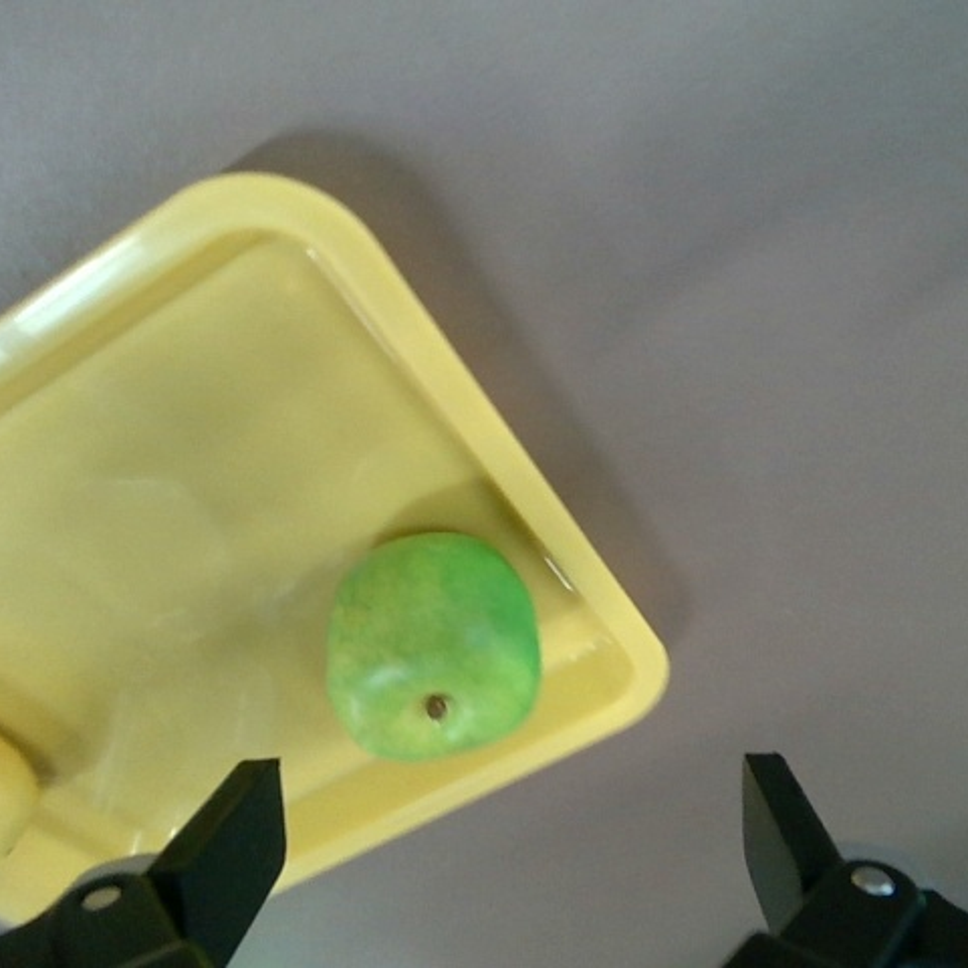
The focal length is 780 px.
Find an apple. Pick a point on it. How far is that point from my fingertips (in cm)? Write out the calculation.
Where the fingertips would meet: pixel (513, 771), depth ≈ 16.4 cm
Apple: pixel (432, 646), depth ≈ 25.3 cm
Forward = object depth - fingertip depth = 25.3 - 16.4 = 8.9 cm
Right of the fingertips ≈ -3.2 cm
Down from the fingertips ≈ -0.8 cm
Straight-line distance = √(forward² + right² + down²) = √(8.9² + (-3.2)² + (-0.8)²) = 9.5 cm
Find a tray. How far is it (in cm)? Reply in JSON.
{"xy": [158, 462], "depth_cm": 27.5}
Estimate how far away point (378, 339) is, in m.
0.260
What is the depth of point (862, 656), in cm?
38.3
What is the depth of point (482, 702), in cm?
26.6
